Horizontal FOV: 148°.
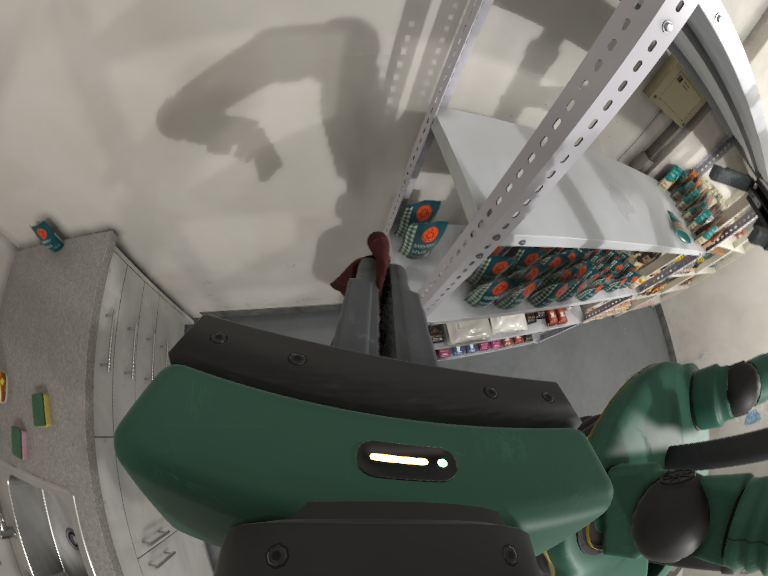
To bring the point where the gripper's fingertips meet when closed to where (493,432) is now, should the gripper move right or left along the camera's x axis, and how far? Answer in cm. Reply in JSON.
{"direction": "right", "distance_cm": 2.7}

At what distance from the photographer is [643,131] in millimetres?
596

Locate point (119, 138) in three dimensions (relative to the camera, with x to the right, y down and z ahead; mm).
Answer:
(-601, -340, 420)

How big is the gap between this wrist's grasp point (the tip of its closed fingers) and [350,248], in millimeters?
913

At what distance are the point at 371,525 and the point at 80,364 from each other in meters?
0.950

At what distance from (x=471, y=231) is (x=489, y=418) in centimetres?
37.4

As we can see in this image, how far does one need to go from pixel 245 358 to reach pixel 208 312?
1.632 m

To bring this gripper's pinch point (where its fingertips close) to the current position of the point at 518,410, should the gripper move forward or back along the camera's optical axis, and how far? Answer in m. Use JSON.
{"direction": "back", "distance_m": 0.118}

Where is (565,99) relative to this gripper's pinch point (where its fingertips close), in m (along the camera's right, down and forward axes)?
(0.173, -0.171, 0.017)

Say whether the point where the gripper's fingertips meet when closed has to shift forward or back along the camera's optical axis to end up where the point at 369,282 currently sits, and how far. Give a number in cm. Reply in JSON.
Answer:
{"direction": "back", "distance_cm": 4.2}

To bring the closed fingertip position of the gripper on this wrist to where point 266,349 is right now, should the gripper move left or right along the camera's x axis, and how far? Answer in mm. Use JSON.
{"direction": "left", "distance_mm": 26}

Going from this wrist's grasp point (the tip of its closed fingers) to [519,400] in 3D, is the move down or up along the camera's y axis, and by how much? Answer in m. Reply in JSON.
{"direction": "down", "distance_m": 0.036}

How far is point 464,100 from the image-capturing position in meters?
0.550

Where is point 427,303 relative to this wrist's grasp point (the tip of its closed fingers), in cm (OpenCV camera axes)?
(9.0, 3.7, 40.8)

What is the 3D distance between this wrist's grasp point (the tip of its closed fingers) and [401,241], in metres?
0.660

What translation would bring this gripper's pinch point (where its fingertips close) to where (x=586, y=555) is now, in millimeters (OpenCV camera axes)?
(260, 346, 15)

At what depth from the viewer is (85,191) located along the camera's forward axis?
0.494m

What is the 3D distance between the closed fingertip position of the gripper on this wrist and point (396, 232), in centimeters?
66.3

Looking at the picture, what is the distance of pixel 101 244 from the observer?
0.620 meters

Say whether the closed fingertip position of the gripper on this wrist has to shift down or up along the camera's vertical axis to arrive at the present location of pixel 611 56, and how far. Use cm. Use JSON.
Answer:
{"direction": "up", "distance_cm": 18.4}
